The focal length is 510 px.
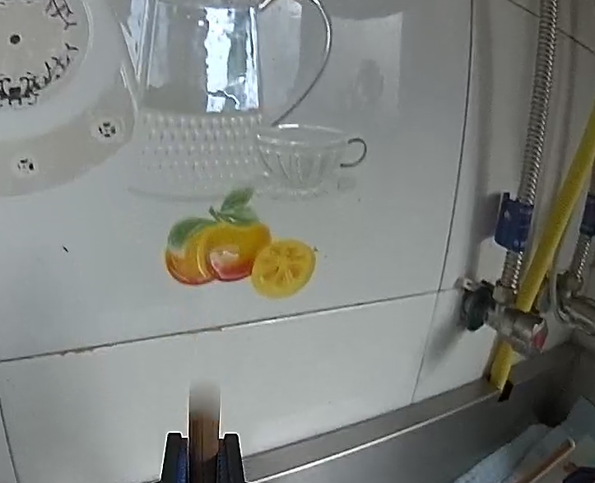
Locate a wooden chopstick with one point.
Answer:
[201,419]

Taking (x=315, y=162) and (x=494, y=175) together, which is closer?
(x=315, y=162)

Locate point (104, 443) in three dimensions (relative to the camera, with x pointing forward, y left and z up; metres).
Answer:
(0.273, 0.115, -0.121)

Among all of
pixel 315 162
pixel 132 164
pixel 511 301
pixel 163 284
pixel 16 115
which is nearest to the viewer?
pixel 16 115

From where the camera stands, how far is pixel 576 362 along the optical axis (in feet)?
1.92

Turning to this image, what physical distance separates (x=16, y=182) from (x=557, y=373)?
0.60 metres

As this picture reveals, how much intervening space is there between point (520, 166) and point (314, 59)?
238 mm

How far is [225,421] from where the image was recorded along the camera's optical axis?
32.2 centimetres

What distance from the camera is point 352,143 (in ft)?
1.03

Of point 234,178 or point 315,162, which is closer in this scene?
point 234,178

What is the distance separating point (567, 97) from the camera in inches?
17.65

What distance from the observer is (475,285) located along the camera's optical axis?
422 millimetres

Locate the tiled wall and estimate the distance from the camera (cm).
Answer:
(34, 316), 23.1 cm

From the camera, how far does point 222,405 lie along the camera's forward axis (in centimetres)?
31.5

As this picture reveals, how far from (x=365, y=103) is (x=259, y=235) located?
0.11 meters

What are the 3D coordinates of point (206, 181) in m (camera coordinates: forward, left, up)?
(0.267, 0.047, 0.032)

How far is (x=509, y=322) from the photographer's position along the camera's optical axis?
39.6 centimetres

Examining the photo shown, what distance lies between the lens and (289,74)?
0.28m

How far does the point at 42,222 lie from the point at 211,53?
121mm
